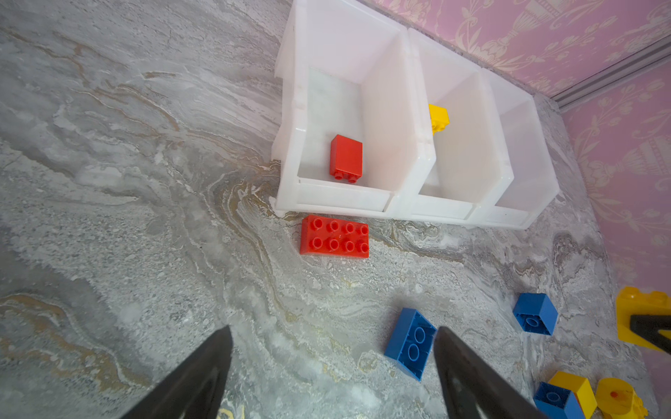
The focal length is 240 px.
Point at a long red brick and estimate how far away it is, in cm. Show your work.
Pixel: (334, 236)
Edge pixels: (300, 234), (368, 239)
Size in pixels = √((368 - 300)² + (239 - 234)²) = 68 px
True size ≈ 6.7 cm
Distance from the camera = focal length × true size / size in pixels = 240 × 6.7 / 68 = 23.6 cm
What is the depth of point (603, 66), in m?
0.558
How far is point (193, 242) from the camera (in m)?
0.183
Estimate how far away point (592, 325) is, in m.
0.416
